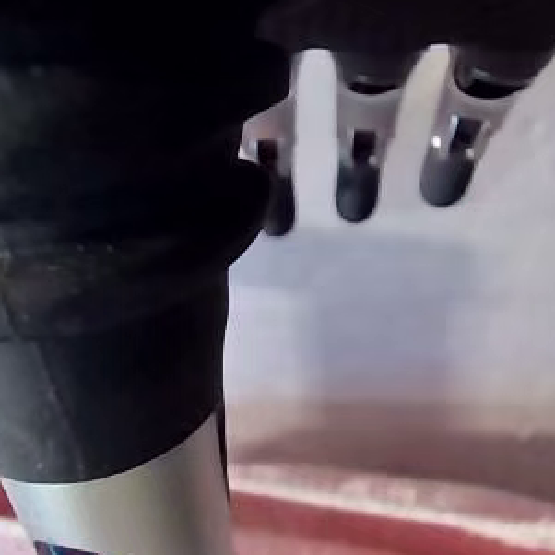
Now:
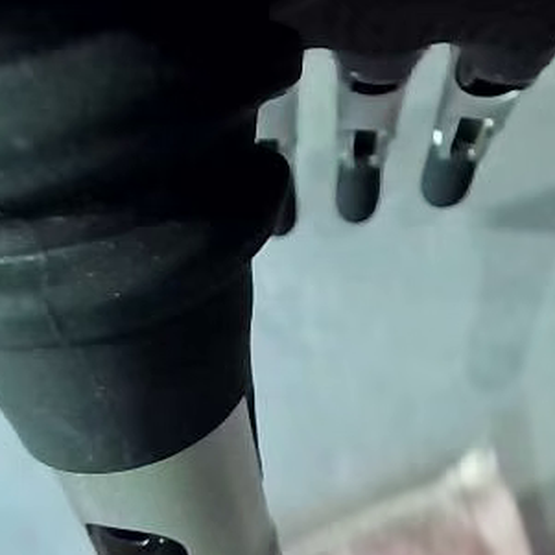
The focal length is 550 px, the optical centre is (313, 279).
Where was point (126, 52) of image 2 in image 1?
on the gripper
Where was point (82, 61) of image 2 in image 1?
on the gripper
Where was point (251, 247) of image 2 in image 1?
on the gripper
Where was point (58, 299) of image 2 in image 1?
on the gripper
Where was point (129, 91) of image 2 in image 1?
on the gripper
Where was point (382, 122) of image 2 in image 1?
on the gripper
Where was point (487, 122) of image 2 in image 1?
on the gripper
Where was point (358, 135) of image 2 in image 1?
on the gripper
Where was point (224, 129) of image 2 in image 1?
on the gripper
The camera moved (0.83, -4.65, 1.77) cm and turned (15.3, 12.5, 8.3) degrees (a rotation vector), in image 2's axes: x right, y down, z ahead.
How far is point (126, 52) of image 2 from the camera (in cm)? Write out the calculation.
Same point in image 1: it moves with the camera, so can't triangulate
Estimated depth ≈ 4.4 cm
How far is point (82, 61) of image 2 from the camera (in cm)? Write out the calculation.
Same point in image 1: it moves with the camera, so can't triangulate
Estimated depth ≈ 4.3 cm
